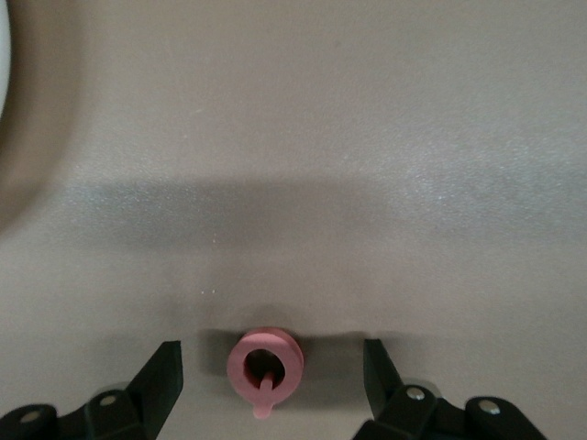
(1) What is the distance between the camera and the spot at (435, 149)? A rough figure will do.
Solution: 0.15 m
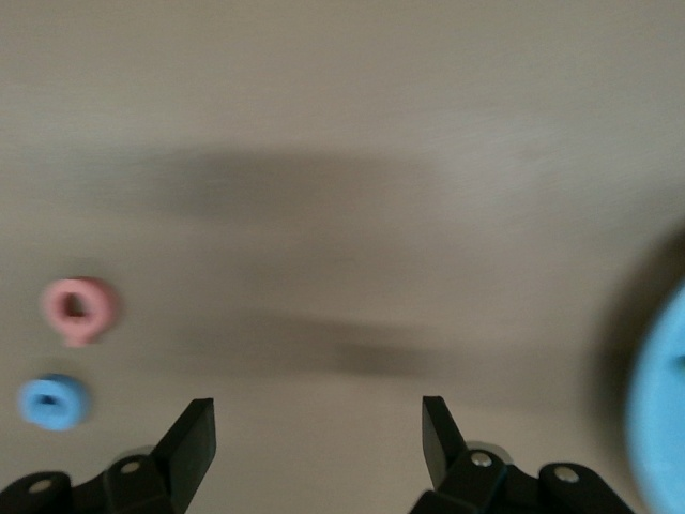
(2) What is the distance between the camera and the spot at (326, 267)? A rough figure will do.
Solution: 0.21 m
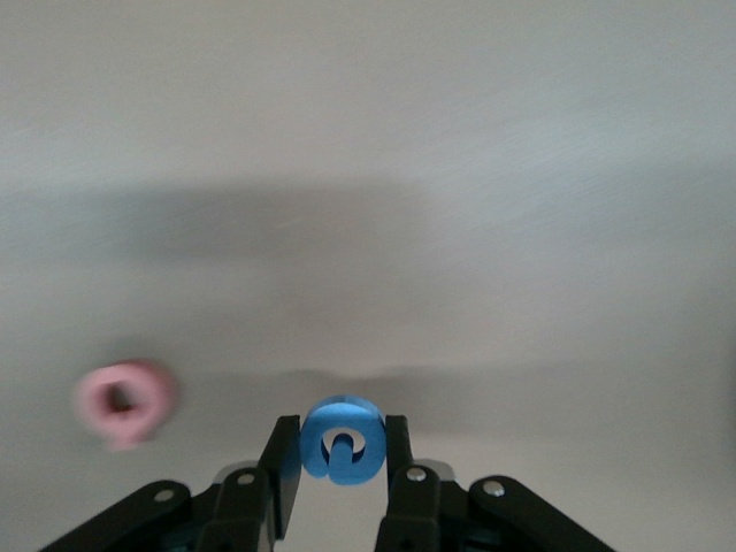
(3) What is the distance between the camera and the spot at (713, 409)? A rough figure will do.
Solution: 0.19 m
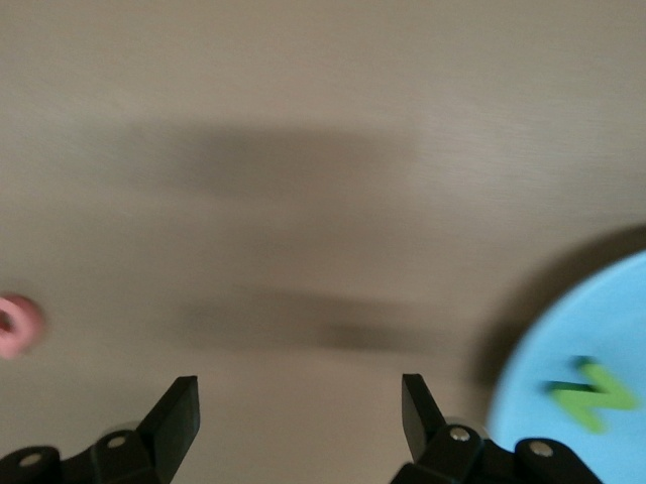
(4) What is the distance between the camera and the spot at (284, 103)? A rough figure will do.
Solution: 0.19 m
